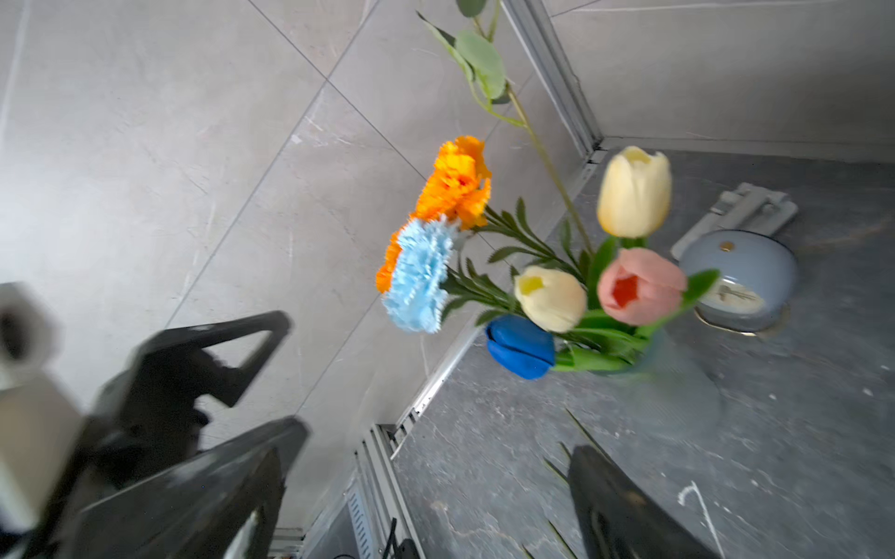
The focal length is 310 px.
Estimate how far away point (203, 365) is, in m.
0.196
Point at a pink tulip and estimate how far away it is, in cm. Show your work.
Position in the image: (641, 286)
Edges: (606, 268), (675, 310)
Apparent size = √((675 − 606)² + (310 − 268)²) = 81 px
Physical size ≈ 3.7 cm
Distance from the camera = focal length × physical size / apparent size = 310 × 3.7 / 81 = 14.2 cm
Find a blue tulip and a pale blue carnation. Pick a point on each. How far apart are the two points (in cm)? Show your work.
Blue tulip: pixel (520, 344), depth ≈ 17.8 cm
Pale blue carnation: pixel (415, 299), depth ≈ 17.8 cm
Difference in the image plane ≈ 6.4 cm
Depth difference = 17.8 − 17.8 = 0.0 cm
Total distance = √(difference in the image plane² + depth difference²) = √(6.4² + 0.0²) = 6.4 cm
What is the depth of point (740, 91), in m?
0.388
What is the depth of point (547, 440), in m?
0.432
